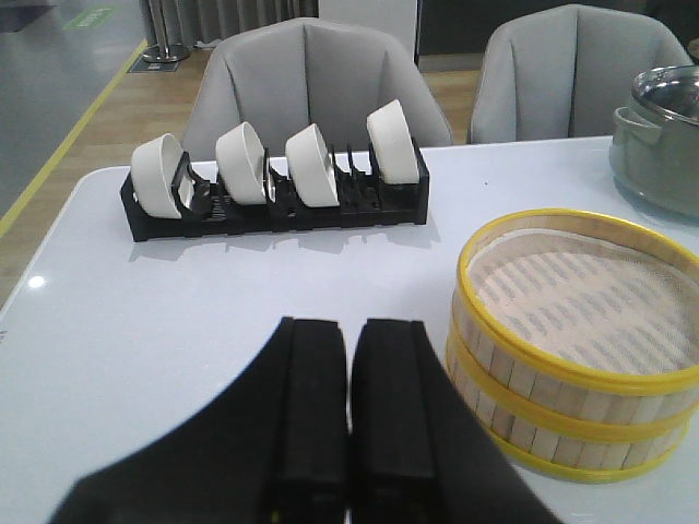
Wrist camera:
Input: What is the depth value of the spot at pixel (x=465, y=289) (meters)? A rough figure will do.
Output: about 0.44 m
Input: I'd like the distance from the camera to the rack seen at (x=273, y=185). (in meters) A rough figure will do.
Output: about 0.77 m
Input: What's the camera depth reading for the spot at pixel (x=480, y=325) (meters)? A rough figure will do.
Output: about 0.43 m
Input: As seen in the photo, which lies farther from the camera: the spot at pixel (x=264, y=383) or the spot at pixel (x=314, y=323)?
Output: the spot at pixel (x=314, y=323)
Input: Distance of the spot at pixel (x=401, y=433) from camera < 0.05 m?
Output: no
